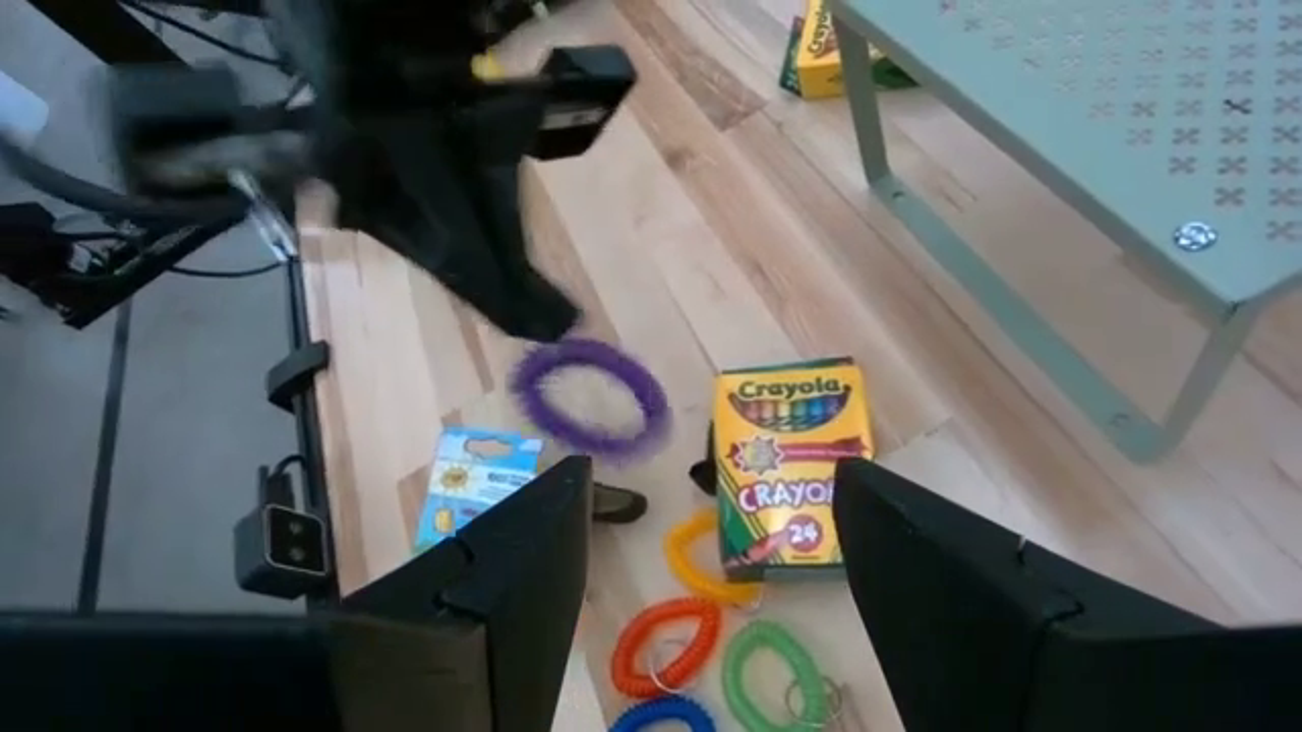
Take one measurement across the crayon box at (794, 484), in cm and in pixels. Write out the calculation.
Actual span ≈ 10.1 cm
Edges: (784, 364), (803, 573)
Span in the image = √((803 - 784)² + (573 - 364)²) = 210 px
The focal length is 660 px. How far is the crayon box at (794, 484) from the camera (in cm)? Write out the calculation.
Depth = focal length × actual span / span in the image = 660 × 10.1 / 210 = 31.7 cm
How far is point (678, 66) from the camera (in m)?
0.526
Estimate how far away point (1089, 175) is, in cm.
20.5
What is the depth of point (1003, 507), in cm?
29.6
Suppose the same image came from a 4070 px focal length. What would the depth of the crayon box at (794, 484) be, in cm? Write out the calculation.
Depth = focal length × actual span / span in the image = 4070 × 10.1 / 210 = 195.7 cm
